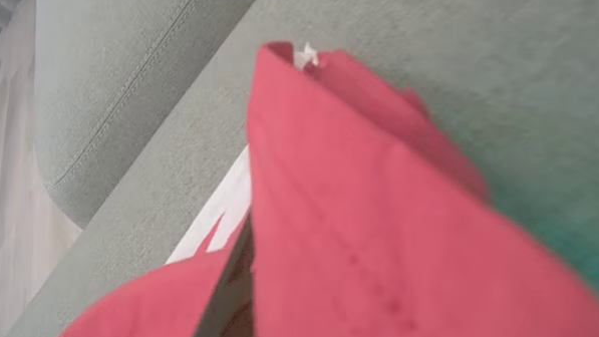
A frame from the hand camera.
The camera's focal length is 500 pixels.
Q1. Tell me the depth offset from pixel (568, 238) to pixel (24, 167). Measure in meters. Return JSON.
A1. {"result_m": 1.654}

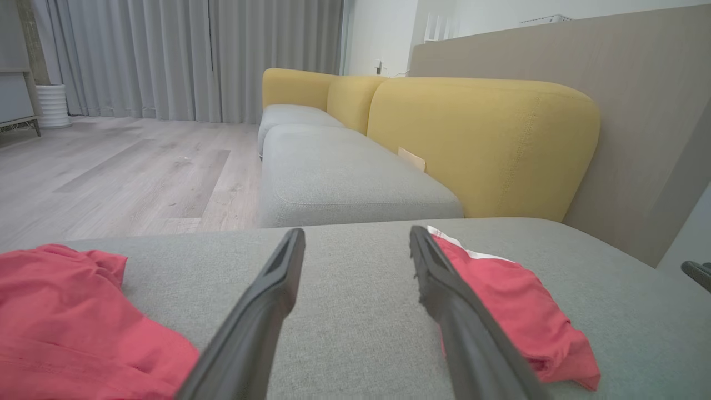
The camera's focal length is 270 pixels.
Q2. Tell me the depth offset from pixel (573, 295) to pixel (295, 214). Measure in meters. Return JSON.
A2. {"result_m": 0.285}

